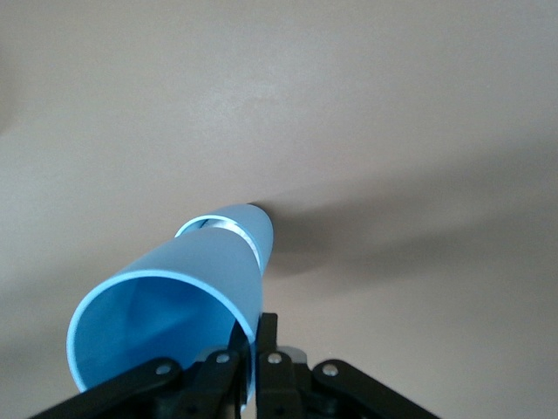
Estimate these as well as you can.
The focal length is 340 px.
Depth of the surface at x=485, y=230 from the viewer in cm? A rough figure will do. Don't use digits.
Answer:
thirty-three centimetres
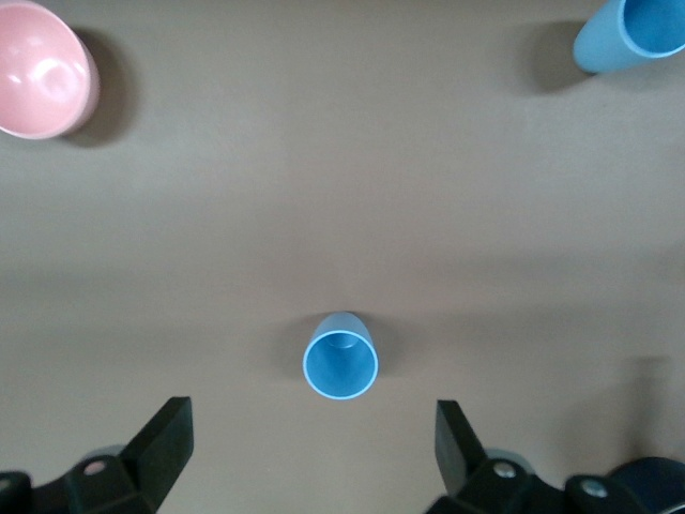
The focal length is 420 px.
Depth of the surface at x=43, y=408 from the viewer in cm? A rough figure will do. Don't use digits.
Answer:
fifty-seven centimetres
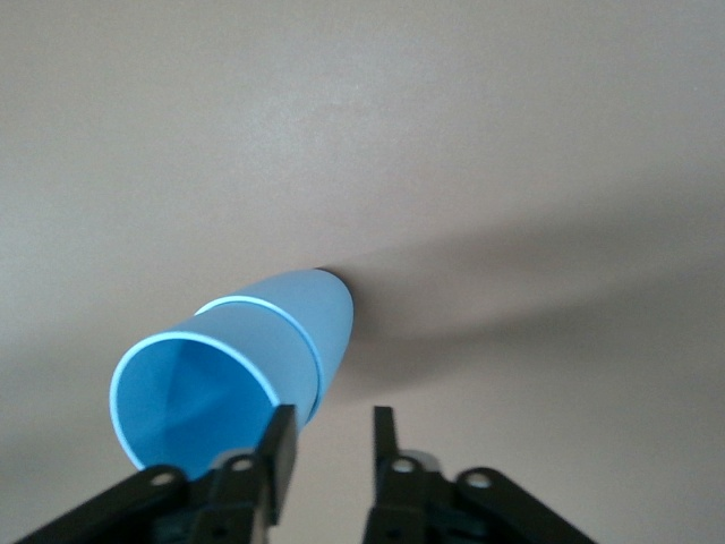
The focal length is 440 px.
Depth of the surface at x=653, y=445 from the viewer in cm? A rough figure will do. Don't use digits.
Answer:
thirty centimetres
